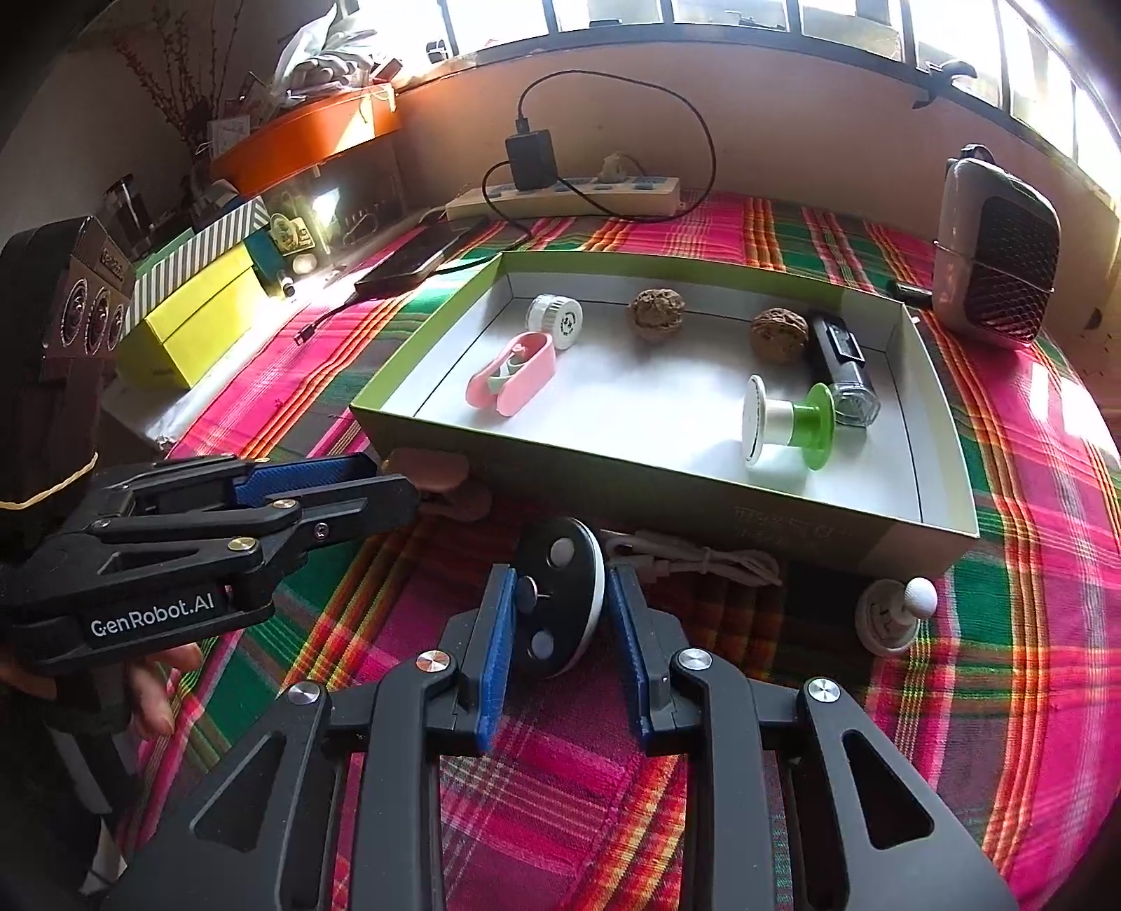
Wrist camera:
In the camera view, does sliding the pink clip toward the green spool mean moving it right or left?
Right

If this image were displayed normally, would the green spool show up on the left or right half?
Right

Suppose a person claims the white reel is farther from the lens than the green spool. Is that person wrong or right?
Right

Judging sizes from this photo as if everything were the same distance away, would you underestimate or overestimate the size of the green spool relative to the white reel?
Overestimate

